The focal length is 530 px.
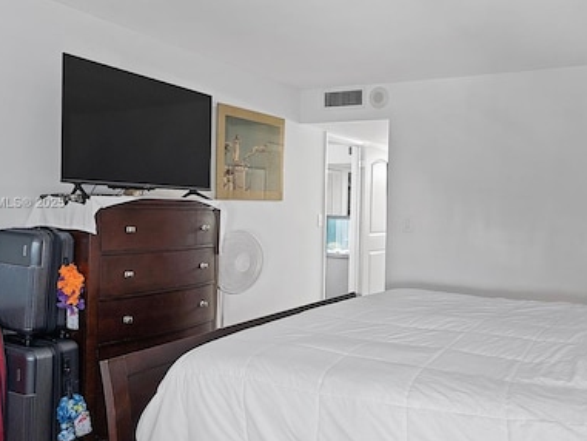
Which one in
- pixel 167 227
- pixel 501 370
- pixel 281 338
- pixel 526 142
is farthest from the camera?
pixel 526 142

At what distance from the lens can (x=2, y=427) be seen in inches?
101

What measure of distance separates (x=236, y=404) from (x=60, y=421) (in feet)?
4.30

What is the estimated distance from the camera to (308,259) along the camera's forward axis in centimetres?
529

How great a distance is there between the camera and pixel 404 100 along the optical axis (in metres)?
4.55

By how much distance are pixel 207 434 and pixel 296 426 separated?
0.33 meters

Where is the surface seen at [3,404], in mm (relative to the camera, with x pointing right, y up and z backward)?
(-1286, -825, -2619)

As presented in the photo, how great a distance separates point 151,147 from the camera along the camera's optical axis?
3.38 m

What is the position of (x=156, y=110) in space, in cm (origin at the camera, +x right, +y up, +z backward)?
(-83, 68, -340)

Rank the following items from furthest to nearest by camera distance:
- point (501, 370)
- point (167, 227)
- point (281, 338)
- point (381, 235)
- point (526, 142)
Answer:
1. point (381, 235)
2. point (526, 142)
3. point (167, 227)
4. point (281, 338)
5. point (501, 370)

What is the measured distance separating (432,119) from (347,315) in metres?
2.46

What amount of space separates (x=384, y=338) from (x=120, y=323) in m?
1.50

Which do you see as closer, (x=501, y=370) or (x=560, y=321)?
(x=501, y=370)

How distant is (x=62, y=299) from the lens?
2737mm

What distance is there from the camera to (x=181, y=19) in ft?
10.7

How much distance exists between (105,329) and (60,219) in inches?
23.7

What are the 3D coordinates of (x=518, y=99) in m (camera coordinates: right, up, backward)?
(1.79, 0.96, -4.03)

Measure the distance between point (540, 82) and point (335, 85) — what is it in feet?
5.87

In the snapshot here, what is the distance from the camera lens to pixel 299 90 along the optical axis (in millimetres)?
5081

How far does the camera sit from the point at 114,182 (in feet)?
10.3

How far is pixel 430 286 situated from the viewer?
14.5ft

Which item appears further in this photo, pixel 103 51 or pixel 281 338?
pixel 103 51
